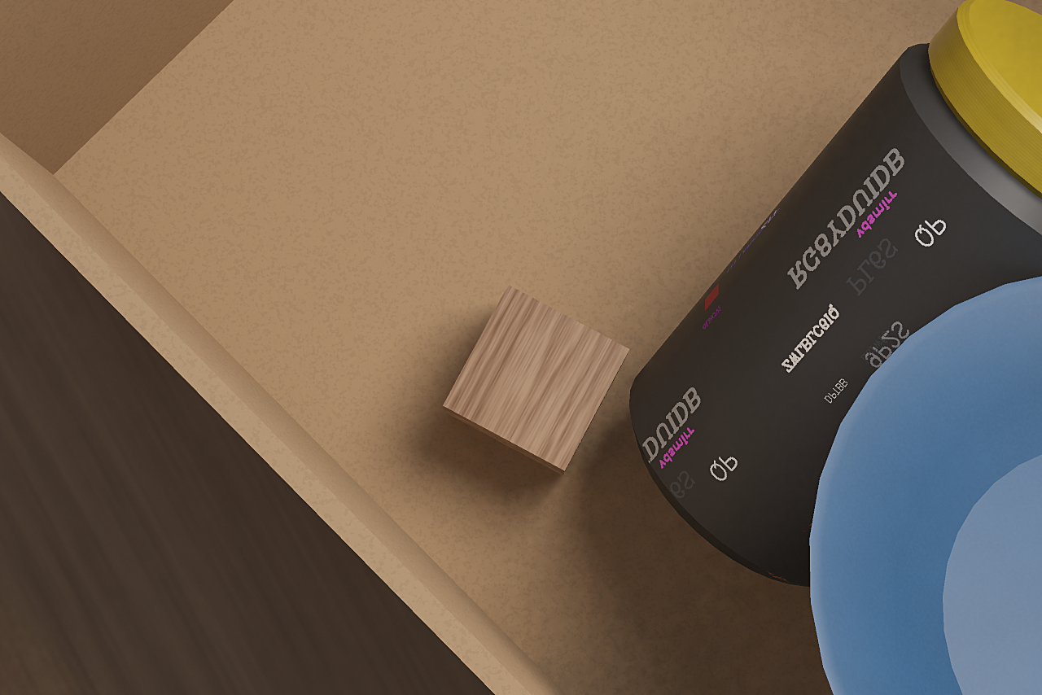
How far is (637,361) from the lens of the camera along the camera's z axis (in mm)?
674

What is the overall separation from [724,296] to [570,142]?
9.9 cm

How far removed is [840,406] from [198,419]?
198 mm

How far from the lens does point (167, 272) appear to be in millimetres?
677

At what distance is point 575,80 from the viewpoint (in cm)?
68.1

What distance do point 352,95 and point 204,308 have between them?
7.5 cm

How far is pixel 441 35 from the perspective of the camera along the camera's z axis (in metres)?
0.68

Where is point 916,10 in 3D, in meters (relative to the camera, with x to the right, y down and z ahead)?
(0.115, -0.098, 0.683)

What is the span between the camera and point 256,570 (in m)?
0.67

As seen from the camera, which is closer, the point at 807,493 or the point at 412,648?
the point at 807,493

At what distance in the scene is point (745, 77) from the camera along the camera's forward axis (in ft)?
2.23

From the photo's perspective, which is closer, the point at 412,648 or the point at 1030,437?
the point at 1030,437

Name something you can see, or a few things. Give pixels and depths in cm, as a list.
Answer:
- cube [535, 379]: 63.6 cm

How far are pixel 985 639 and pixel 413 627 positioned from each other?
0.652 ft

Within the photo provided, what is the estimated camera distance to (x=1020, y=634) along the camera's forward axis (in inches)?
20.74

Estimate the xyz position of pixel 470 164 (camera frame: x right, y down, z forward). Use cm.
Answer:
(-1.5, -5.3, 67.9)

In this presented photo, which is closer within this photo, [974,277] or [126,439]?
[974,277]

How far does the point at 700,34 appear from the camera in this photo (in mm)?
682
